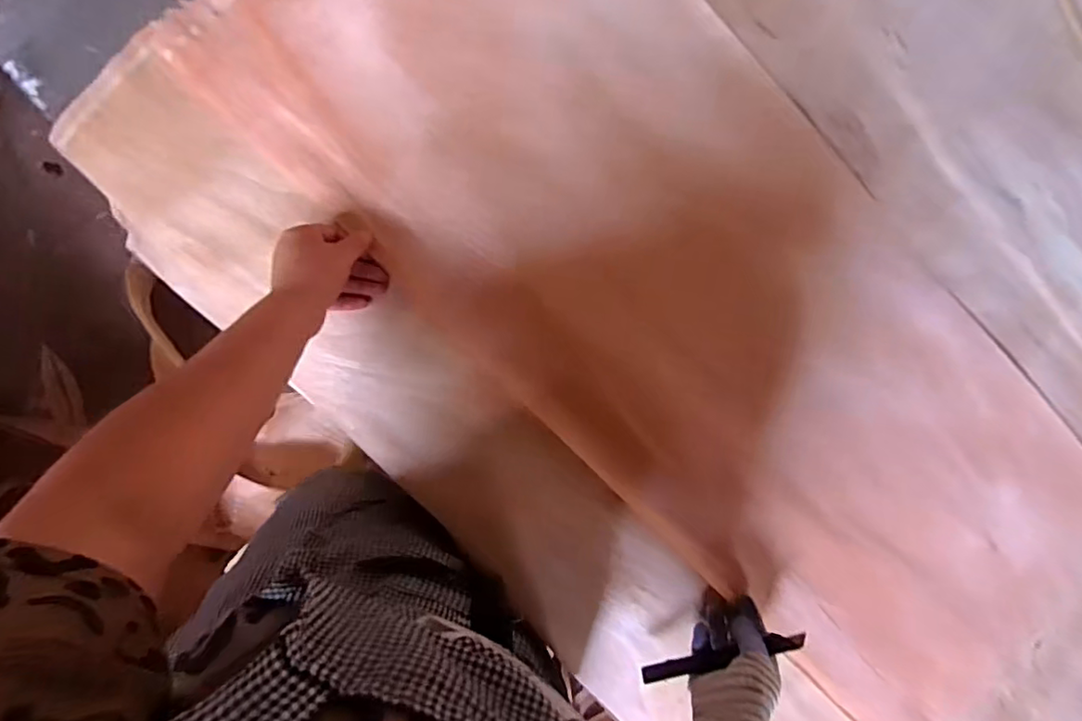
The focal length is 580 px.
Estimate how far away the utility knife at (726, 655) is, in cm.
57.4
